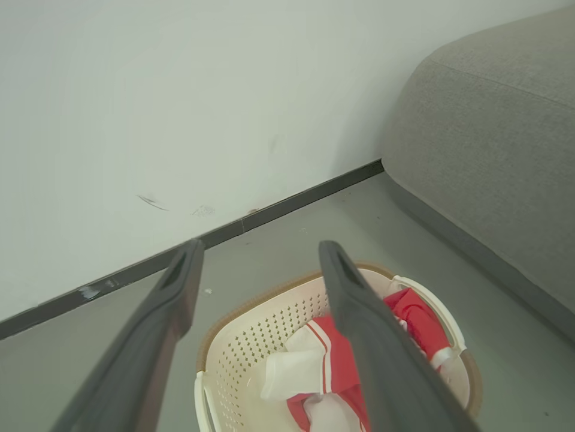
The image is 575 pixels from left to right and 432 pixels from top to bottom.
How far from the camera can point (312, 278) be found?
16.28 inches

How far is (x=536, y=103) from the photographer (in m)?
0.364

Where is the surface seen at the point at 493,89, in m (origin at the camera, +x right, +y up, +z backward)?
(0.280, 0.171, -0.402)

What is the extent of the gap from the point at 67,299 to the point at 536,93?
33.48 inches

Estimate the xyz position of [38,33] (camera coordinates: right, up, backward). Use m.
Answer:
(-0.300, 0.221, -0.315)

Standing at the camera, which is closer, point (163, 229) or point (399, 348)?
point (399, 348)

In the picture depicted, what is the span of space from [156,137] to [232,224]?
0.270 metres

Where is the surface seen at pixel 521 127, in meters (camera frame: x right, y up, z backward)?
(0.297, 0.112, -0.379)

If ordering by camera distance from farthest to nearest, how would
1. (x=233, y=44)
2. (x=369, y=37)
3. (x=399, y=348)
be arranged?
1. (x=369, y=37)
2. (x=233, y=44)
3. (x=399, y=348)

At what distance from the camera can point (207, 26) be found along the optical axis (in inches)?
15.80

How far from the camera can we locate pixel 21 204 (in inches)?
16.65

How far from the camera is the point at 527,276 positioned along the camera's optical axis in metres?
0.437

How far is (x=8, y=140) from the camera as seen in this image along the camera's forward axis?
1.197 ft

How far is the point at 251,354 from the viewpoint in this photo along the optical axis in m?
0.445

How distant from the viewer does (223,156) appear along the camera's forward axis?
55.1cm

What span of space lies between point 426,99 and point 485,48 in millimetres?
102

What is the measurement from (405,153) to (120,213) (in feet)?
1.777

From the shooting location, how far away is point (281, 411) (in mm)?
409

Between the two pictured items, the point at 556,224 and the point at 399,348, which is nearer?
the point at 399,348

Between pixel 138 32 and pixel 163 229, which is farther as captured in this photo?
pixel 163 229

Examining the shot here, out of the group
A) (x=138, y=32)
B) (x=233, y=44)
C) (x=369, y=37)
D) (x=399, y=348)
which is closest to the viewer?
(x=399, y=348)

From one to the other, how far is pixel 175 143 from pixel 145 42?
15.9cm

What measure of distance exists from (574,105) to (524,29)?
8.81 inches
